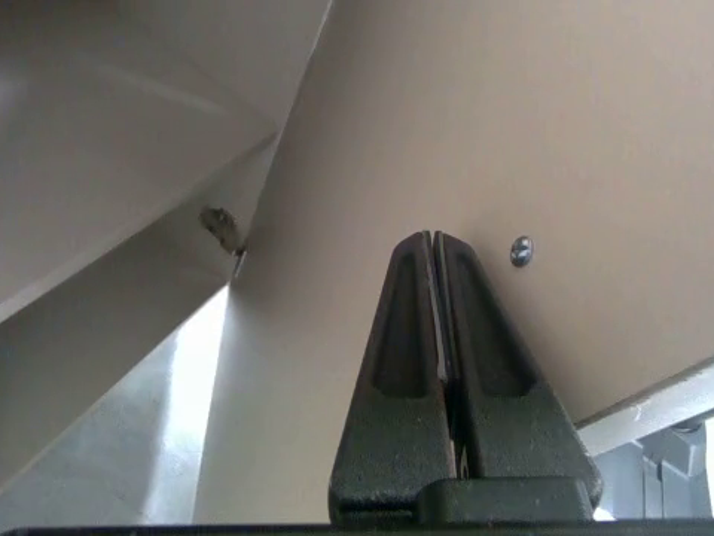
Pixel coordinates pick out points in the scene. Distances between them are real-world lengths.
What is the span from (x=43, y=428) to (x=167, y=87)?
1.168 feet

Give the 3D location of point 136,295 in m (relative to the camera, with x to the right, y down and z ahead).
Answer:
(-0.267, 0.033, 0.611)

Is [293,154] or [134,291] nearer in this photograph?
[293,154]

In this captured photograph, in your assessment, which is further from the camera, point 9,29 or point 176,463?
point 176,463

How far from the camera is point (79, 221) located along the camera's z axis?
34.0 centimetres

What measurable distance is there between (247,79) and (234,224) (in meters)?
0.176

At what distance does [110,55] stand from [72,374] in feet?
1.074

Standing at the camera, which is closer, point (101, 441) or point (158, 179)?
point (158, 179)

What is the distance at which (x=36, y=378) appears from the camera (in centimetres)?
52.5

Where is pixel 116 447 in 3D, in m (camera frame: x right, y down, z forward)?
(-0.301, 0.226, 0.632)

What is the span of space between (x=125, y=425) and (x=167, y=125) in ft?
1.370

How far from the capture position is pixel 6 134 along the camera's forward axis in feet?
1.188

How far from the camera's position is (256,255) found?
0.509m

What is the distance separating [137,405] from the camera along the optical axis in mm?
663

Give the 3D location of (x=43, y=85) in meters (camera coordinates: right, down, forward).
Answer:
(-0.243, -0.142, 0.398)

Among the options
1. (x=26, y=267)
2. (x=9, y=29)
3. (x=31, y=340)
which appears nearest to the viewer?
(x=26, y=267)

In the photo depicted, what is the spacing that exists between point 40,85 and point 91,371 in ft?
0.982

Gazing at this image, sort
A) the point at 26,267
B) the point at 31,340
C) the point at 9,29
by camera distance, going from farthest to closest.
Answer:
the point at 31,340 → the point at 9,29 → the point at 26,267

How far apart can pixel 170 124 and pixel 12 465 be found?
354 millimetres

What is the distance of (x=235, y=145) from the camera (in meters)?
0.445

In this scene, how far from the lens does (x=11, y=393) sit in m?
0.510

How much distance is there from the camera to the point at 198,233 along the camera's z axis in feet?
2.029

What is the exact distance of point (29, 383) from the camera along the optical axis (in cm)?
52.1
